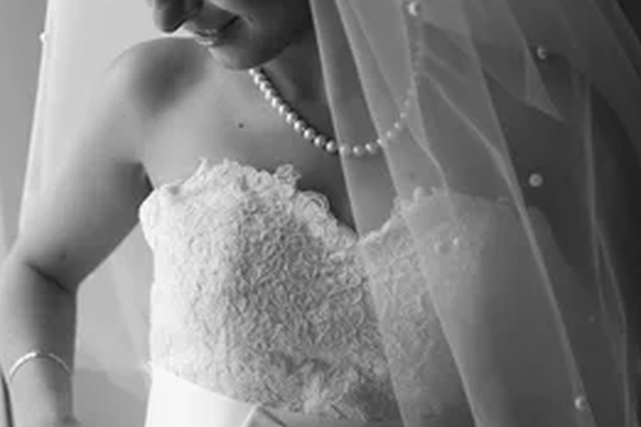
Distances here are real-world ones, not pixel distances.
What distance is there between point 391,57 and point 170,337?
1.03 feet

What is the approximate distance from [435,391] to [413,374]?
0.03 meters

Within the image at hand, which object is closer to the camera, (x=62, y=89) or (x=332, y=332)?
(x=332, y=332)

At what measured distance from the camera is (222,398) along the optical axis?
936mm

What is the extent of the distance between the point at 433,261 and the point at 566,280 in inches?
4.7

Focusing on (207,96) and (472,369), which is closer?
(472,369)

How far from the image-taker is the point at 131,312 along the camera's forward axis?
128 cm

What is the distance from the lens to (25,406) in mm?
1044

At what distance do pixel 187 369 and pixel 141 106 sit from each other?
0.83ft

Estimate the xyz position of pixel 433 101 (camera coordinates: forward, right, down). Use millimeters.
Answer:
(878, 84, -84)

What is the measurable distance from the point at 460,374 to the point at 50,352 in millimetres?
409

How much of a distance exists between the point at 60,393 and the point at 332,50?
1.39 feet

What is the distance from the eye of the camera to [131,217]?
1.10m

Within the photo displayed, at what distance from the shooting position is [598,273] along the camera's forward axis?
0.93 m

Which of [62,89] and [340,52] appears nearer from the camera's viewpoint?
[340,52]

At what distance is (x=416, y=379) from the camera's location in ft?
2.90

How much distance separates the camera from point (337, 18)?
2.86 ft

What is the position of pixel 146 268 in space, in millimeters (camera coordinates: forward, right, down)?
(1261, -194, 61)

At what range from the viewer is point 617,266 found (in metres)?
0.98

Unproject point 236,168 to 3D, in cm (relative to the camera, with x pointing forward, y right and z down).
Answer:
(96, -7, -4)

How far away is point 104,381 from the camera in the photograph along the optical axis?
53.8 inches
